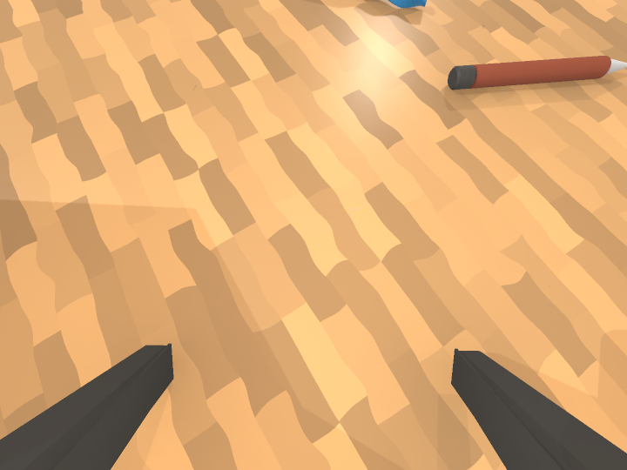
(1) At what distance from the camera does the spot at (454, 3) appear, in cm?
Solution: Approximately 17.0 cm.
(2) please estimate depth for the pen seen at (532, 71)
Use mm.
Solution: 139 mm from the camera.
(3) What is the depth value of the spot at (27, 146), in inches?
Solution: The spot at (27, 146) sits about 5.0 in away.
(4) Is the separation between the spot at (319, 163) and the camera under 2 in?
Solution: no
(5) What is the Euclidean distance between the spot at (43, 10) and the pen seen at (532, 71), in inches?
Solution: Close to 10.2 in.
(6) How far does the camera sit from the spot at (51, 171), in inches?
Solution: Estimated at 4.8 in.
